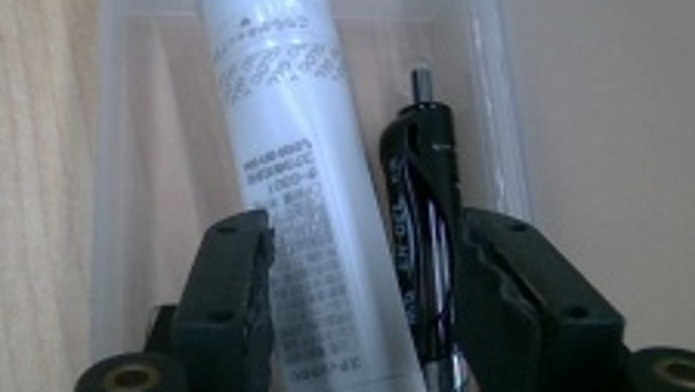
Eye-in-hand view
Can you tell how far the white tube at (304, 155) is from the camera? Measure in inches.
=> 4.4 in.
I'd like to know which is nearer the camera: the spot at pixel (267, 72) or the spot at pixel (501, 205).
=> The spot at pixel (267, 72).
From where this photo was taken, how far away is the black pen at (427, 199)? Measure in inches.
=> 5.2 in.
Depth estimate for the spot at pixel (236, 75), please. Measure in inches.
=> 4.7 in.
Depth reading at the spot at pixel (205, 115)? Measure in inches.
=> 5.4 in.
